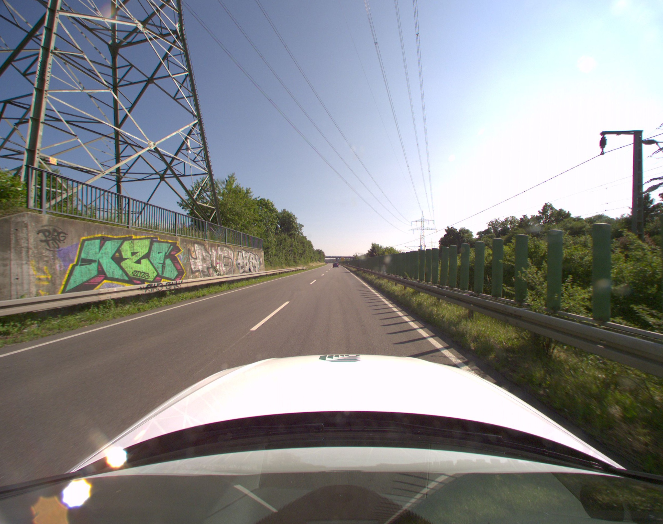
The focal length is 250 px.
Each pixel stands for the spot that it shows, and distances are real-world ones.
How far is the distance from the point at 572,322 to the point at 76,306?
34.8 feet

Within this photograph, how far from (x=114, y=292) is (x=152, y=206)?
12.7 ft

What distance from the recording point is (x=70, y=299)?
6218 mm

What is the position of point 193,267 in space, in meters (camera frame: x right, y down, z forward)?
(-7.05, 0.35, 12.25)

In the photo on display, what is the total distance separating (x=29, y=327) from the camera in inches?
222

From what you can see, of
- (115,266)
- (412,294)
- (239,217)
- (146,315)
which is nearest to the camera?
(146,315)

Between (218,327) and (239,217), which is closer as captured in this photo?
(218,327)

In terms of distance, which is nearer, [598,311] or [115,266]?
[598,311]

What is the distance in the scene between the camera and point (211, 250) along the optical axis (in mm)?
14138

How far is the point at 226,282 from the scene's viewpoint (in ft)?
50.0

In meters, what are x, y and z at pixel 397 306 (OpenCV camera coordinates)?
(2.04, 1.50, 8.22)

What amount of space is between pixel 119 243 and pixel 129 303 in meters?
2.01

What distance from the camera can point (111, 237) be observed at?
7895 mm

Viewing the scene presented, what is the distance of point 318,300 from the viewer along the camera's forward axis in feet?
32.4

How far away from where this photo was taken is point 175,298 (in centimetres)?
1015

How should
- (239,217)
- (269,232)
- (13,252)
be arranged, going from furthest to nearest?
(269,232) > (239,217) > (13,252)

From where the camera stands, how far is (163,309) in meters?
8.43

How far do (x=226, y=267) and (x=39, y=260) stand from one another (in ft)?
32.6

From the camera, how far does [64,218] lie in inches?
268

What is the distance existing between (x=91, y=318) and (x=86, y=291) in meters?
0.98

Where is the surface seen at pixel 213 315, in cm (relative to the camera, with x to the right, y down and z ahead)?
(-359, 160, 725)

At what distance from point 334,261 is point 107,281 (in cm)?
6198

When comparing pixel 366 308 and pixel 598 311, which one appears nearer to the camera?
pixel 598 311
